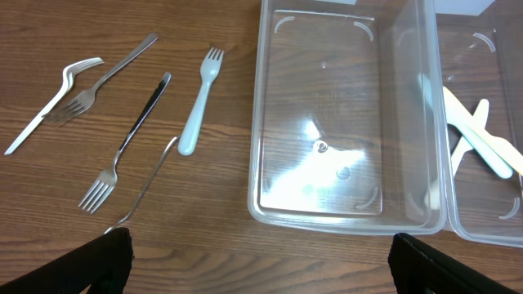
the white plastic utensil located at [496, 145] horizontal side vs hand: right
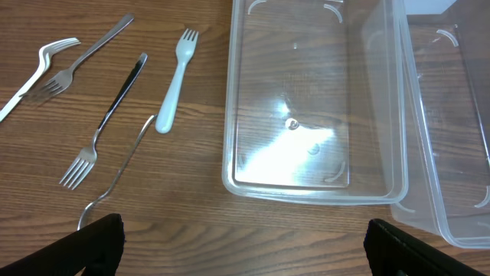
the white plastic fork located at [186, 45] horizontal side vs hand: left
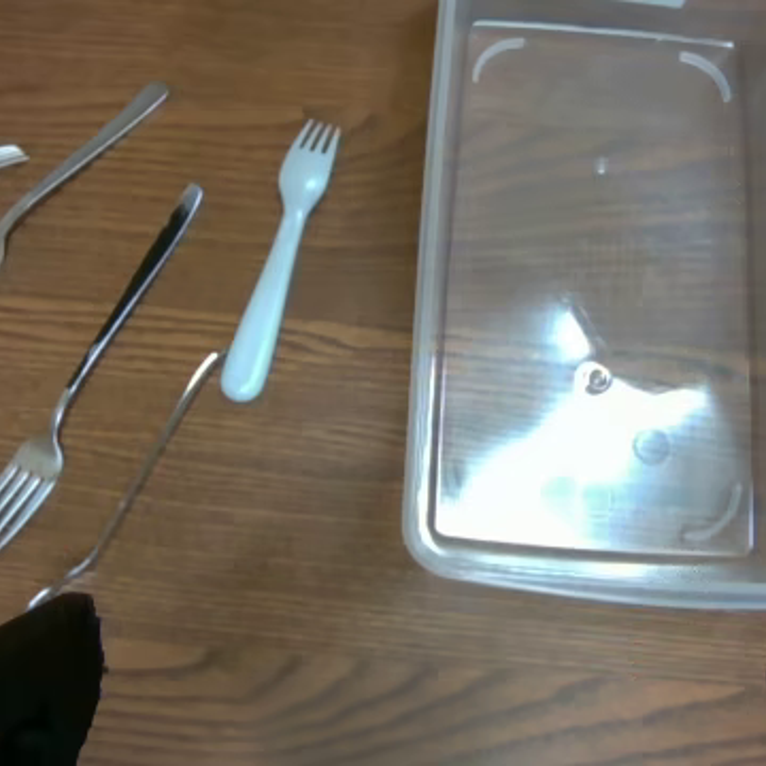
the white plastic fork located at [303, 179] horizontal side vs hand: left
